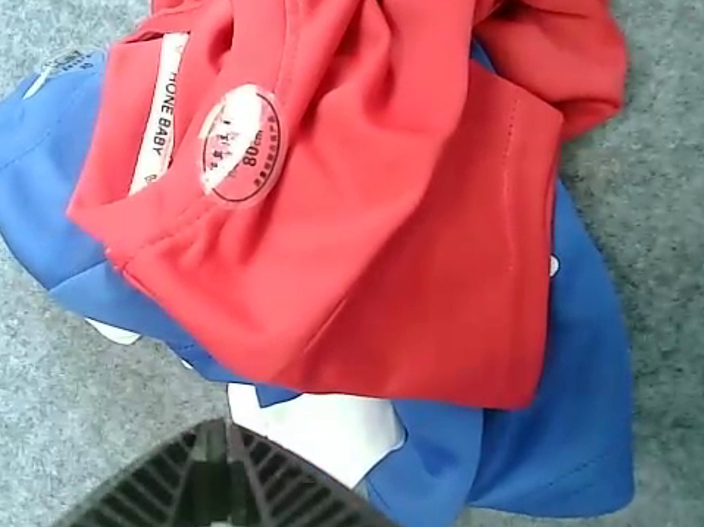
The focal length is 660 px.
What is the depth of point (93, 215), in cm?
18.6
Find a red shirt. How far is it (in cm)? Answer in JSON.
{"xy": [356, 191], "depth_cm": 18.8}
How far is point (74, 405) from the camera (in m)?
0.307
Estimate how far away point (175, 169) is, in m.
0.193
